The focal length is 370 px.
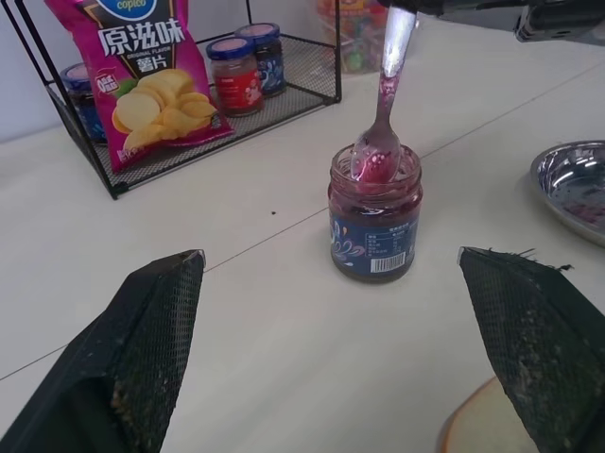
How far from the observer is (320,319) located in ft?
0.763

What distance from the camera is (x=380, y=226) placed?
0.215m

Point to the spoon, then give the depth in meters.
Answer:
[382,114], 0.210 meters

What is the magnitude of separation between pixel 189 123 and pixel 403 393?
0.326 m

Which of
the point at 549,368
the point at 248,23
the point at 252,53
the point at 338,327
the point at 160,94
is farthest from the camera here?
the point at 248,23

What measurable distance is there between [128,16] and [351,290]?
293 millimetres

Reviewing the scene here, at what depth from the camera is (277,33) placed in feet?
1.525

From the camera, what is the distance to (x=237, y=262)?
0.910 ft

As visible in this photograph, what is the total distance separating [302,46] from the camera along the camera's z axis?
57.6 centimetres

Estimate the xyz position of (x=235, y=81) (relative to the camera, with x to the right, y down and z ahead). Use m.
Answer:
(-0.079, -0.174, 0.438)

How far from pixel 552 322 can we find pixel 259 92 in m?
0.452

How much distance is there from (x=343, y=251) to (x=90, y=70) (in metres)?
0.280

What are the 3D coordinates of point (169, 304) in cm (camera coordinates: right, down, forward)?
(-2.8, 1.6, 7.7)

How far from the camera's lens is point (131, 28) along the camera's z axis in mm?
317

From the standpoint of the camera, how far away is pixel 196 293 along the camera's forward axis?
96mm

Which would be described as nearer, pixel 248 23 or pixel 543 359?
pixel 543 359

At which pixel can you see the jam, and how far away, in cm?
[374,219], 21.2 cm

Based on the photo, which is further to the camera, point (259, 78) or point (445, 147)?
point (259, 78)

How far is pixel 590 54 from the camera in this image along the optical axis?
0.521m
